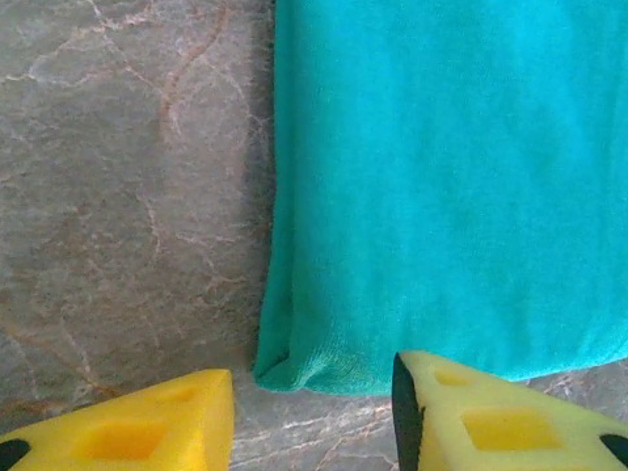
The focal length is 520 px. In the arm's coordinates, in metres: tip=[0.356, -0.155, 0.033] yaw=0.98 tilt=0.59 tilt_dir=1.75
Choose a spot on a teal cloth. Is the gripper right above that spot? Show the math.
Teal cloth: pixel (502, 59)
Going straight down, the gripper lands at: (280, 351)
Gap right in the picture ≈ 0.059 m
Gap up in the picture ≈ 0.064 m
Picture right, in the arm's axes = (cos(yaw), sin(yaw)) = (cos(0.98), sin(0.98)) = (0.557, 0.830)
Picture up, in the arm's axes = (-sin(yaw), cos(yaw)) = (-0.830, 0.557)
Move = gap right × picture right + gap up × picture up = 0.059 × (0.557, 0.830) + 0.064 × (-0.830, 0.557) = (-0.020, 0.085) m
Target = tip + move = (0.356, -0.155) + (-0.020, 0.085) = (0.336, -0.070) m
Distance to move = √((-0.020)² + 0.085²) = 0.087 m
Lined up (within 0.02 m)? 0.087 ≥ 0.02, so no
